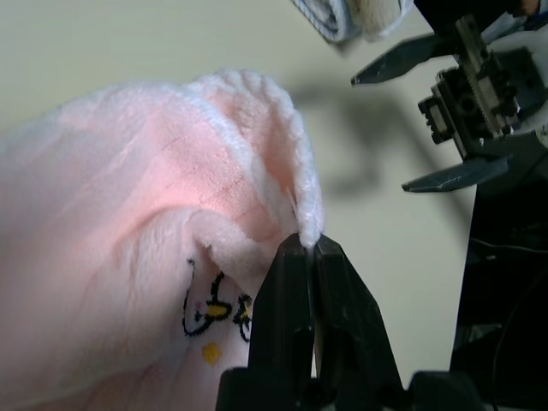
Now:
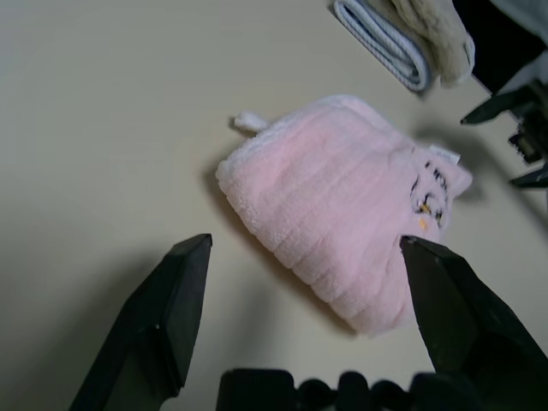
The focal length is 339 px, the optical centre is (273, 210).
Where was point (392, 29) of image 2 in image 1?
out of view
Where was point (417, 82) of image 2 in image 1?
[335, 30]
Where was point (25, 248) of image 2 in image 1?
out of view
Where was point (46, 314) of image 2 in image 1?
out of view
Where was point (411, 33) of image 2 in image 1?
out of view
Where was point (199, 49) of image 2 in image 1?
out of view
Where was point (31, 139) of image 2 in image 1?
out of view
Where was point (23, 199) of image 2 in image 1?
out of view
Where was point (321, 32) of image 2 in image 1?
out of view
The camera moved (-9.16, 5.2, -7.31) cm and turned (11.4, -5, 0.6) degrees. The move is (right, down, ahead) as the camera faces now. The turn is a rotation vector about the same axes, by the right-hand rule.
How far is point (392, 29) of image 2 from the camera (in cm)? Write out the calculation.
Same point in image 1: out of view, so can't triangulate
Estimated depth ≈ 39.9 cm
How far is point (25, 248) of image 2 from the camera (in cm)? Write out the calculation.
Same point in image 1: out of view, so can't triangulate
Estimated depth ≈ 12.6 cm
